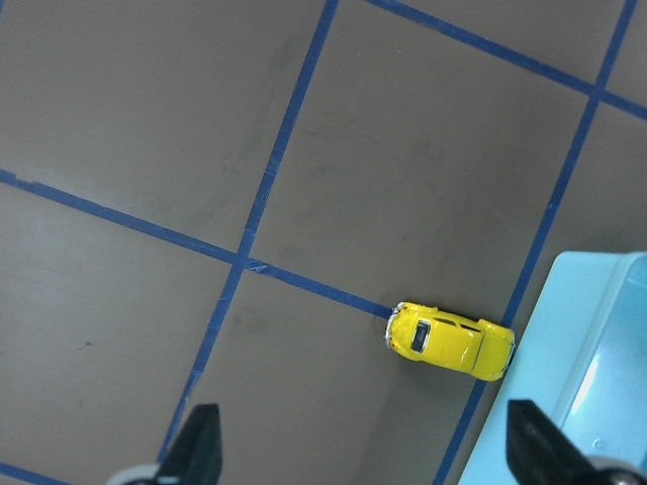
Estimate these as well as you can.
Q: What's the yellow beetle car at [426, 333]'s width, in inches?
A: 1.7 in
